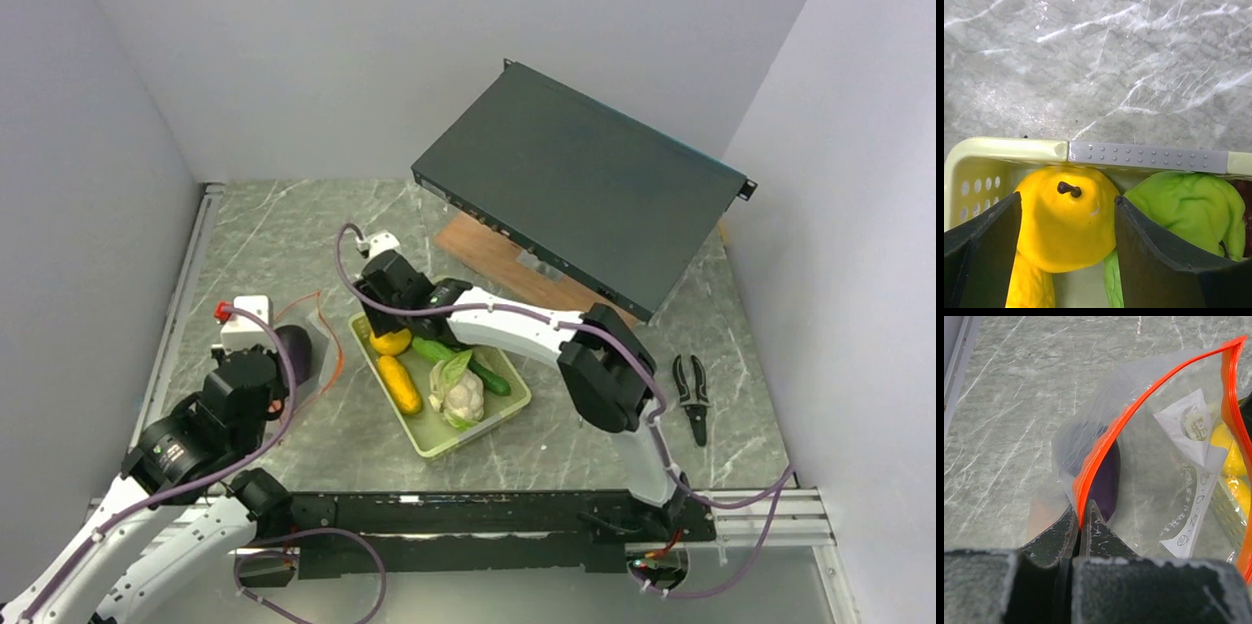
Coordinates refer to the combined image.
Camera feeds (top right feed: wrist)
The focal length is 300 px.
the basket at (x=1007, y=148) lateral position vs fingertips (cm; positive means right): -3.0
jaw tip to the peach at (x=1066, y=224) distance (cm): 1.4
